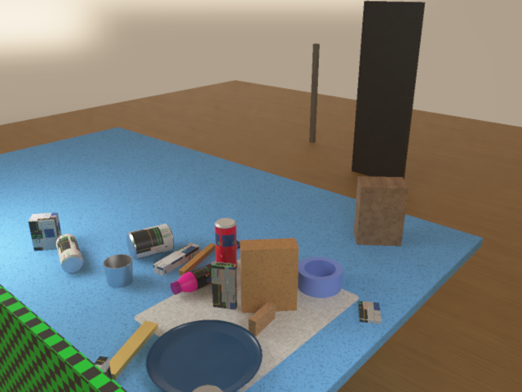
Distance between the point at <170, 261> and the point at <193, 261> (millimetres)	60
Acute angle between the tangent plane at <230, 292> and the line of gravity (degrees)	0
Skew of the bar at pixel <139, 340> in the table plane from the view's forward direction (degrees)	18
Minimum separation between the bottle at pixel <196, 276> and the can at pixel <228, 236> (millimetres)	17
